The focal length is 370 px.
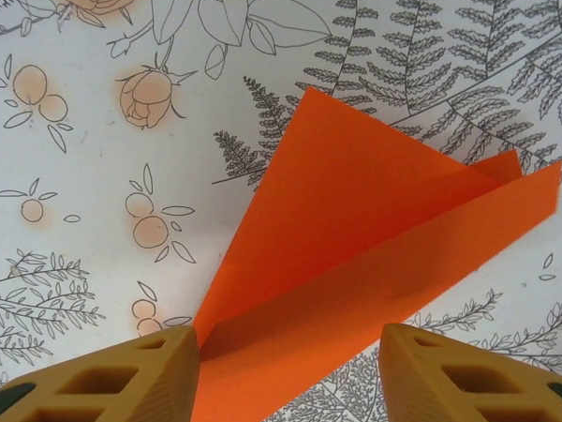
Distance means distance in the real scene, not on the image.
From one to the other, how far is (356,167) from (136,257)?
0.268 feet

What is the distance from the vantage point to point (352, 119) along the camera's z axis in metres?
0.111

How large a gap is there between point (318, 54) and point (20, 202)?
11.4 centimetres

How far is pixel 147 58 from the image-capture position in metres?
0.116

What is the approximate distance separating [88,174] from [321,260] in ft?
0.273

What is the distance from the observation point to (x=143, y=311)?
13.4 centimetres

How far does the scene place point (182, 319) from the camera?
13.4cm

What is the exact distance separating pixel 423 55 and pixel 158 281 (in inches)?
4.48

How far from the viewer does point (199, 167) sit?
0.122 meters

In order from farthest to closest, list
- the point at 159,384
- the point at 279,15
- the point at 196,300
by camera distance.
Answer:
1. the point at 196,300
2. the point at 279,15
3. the point at 159,384

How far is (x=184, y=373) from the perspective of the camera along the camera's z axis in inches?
3.32

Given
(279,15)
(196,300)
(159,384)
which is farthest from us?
(196,300)

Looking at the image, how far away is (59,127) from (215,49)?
0.193 feet

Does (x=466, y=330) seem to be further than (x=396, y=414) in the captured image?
Yes

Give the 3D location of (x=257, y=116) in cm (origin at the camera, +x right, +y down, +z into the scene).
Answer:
(-0.7, -3.0, 11.6)

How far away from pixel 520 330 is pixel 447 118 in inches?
3.00

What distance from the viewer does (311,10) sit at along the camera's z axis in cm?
10.9

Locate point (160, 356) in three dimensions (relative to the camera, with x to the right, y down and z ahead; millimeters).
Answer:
(-25, 30, 76)

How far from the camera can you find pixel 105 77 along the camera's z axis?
0.118 m

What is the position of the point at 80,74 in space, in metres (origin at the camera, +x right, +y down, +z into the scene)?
(-0.065, -0.044, 0.119)

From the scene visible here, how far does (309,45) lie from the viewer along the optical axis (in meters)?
0.111

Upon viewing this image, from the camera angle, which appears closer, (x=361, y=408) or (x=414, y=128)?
(x=414, y=128)
